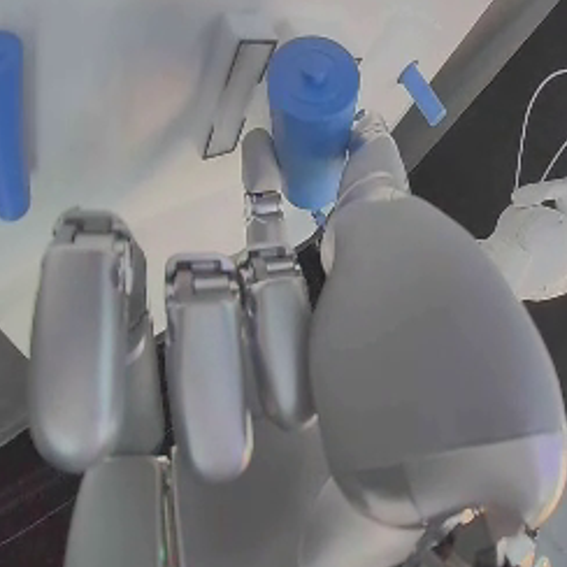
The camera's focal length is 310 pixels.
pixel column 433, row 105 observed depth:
0.195 m
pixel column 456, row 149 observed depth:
0.632 m
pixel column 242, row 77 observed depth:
0.110 m
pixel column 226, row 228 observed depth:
0.253 m
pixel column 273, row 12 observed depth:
0.103 m
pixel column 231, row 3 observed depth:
0.090 m
